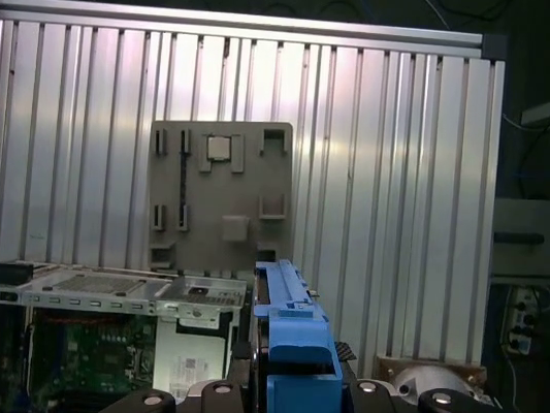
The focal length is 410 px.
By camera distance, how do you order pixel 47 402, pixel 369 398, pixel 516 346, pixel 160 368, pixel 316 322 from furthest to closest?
pixel 516 346 > pixel 47 402 > pixel 160 368 > pixel 316 322 > pixel 369 398

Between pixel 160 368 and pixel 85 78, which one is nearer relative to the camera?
pixel 160 368

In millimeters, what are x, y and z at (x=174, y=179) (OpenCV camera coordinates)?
(-146, -40, 594)

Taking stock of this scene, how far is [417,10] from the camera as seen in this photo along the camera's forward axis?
57.31 inches

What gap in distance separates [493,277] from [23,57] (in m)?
1.14

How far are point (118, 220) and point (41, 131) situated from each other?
176 millimetres

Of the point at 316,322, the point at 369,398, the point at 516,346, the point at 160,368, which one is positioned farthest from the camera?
the point at 516,346

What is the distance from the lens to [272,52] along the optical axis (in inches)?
23.98

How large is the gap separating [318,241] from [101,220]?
0.32 m

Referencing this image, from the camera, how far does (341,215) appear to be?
610mm

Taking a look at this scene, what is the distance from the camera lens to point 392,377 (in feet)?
1.97

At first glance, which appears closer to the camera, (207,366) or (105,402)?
(207,366)

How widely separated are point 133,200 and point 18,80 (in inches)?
9.97

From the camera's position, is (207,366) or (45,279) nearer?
(207,366)

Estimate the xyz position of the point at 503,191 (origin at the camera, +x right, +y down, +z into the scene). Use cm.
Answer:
(80.9, -5.3, 146.7)

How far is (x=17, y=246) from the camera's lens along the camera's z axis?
1.952 feet

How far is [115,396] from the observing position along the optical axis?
22.83 inches

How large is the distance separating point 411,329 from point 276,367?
1.795 ft

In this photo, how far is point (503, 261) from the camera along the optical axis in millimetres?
1072

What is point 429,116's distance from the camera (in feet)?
2.02

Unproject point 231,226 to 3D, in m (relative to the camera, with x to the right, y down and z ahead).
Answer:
(-0.049, 0.023, 0.459)

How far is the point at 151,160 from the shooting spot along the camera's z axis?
1.951 ft

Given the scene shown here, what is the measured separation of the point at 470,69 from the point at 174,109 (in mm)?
446
